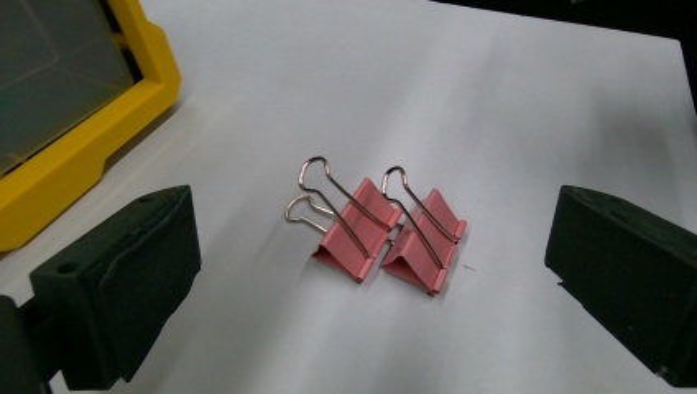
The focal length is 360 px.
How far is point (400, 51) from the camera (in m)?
0.293
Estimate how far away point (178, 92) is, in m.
0.252
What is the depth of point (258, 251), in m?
0.174
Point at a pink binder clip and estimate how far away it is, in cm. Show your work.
Location: (420, 256)
Endpoints: (390, 273), (436, 189)
Size in the image = sqrt((436 - 390)^2 + (273 - 189)^2) = 96 px
True size ≈ 4.5 cm
Depth = focal length * true size / size in the image = 360 * 4.5 / 96 = 16.9 cm
